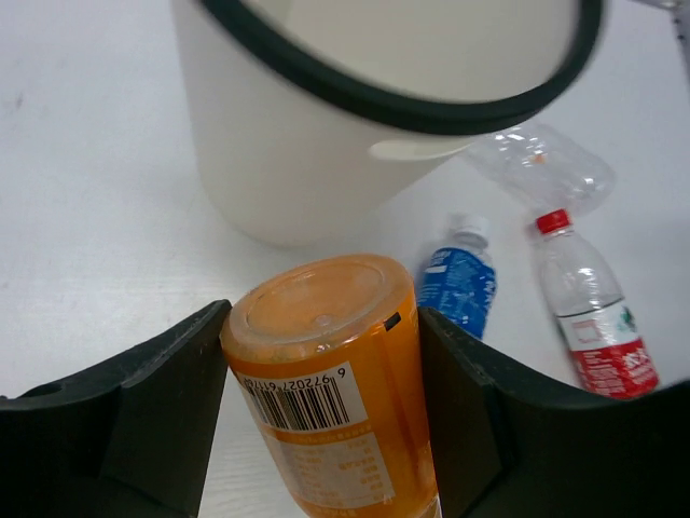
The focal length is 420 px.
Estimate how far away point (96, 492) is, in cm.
7.0
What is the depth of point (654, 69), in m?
0.587
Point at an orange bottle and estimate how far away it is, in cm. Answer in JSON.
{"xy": [321, 340], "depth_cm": 10.8}
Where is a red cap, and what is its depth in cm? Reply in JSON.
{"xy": [556, 220], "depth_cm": 42.0}
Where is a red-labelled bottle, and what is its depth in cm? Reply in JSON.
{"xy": [585, 299], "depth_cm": 39.9}
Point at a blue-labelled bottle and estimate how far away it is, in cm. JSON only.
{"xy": [458, 285], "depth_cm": 34.8}
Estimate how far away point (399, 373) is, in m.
0.116
